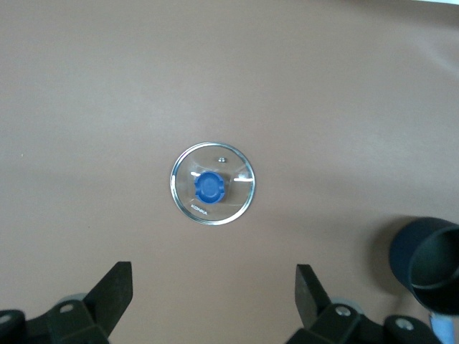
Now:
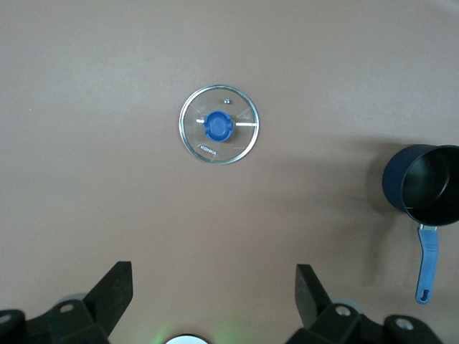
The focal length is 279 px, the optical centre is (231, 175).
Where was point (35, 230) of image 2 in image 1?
[12, 279]
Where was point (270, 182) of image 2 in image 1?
[264, 247]
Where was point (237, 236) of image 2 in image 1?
[226, 303]
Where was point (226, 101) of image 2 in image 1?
[221, 160]
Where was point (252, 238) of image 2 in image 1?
[241, 306]
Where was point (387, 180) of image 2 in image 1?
[394, 255]
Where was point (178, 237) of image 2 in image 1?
[161, 298]
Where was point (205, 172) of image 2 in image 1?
[195, 231]
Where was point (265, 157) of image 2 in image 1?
[259, 219]
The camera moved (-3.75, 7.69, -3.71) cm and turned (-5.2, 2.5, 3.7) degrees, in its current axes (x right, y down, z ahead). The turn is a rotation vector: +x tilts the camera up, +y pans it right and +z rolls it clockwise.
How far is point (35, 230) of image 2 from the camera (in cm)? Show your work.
Same point in image 1: (12, 279)
Lens distortion: small
Without the rotation = (12, 279) rotated by (5.2, -2.5, -3.7) degrees = (6, 268)
Parallax in y = 268 - 230 = 38 px
Pixels from centre = 268 - 175 = 93 px
Depth = (focal length * move down - pixels from centre * move ahead) / parallax = (279 * 7.69 - 93 * (-3.71)) / 38 = (2145.51 - (-345.03)) / 38 = 2490.54 / 38 = 65.5 cm
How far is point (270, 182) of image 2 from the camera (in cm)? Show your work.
Same point in image 1: (264, 247)
Lens distortion: small
Without the rotation = (264, 247) rotated by (5.2, -2.5, -3.7) degrees = (255, 218)
Parallax in y = 218 - 182 = 36 px
Pixels from centre = 218 - 175 = 43 px
Depth = (focal length * move down - pixels from centre * move ahead) / parallax = (279 * 7.69 - 43 * (-3.71)) / 36 = (2145.51 - (-159.53)) / 36 = 2305.04 / 36 = 64.0 cm
